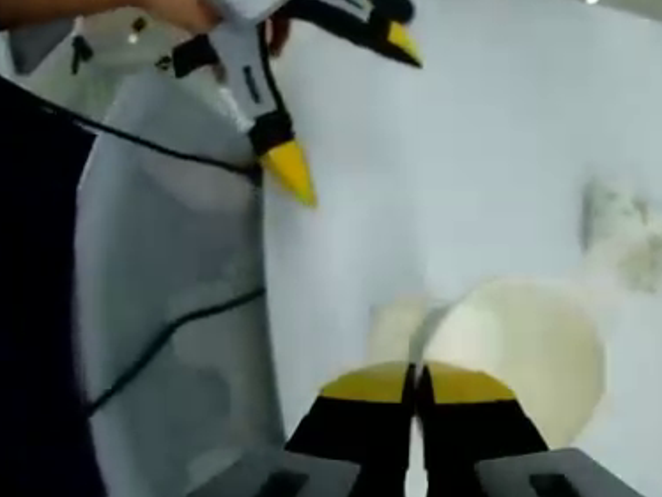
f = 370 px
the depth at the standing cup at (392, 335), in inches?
Close to 13.7 in.
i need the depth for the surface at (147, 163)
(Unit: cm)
Its depth is about 27.4 cm.
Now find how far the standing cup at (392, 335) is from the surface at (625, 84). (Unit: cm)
About 50.8 cm.
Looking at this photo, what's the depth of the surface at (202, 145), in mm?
Maybe 329 mm.
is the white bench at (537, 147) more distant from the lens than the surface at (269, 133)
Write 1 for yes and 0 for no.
1
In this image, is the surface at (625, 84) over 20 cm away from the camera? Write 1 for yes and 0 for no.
1
